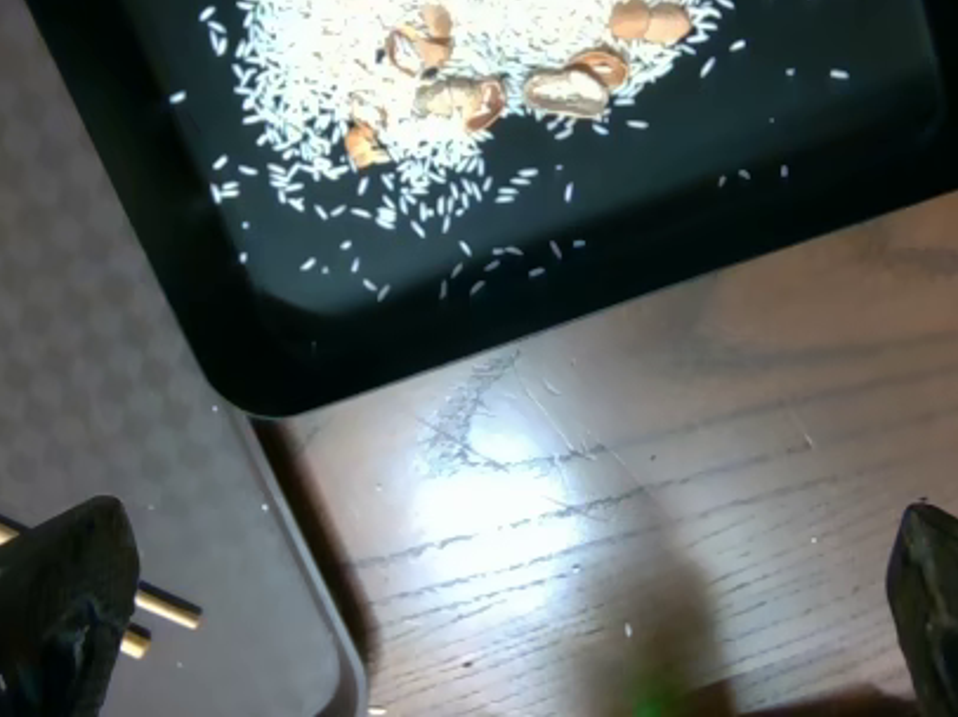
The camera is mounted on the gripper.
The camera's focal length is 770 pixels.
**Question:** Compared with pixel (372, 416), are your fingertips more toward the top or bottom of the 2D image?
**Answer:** bottom

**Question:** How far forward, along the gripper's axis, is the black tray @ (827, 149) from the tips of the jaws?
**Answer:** 18.2 centimetres

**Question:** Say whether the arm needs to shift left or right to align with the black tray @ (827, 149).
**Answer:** right

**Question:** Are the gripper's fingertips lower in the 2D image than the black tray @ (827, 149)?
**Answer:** yes

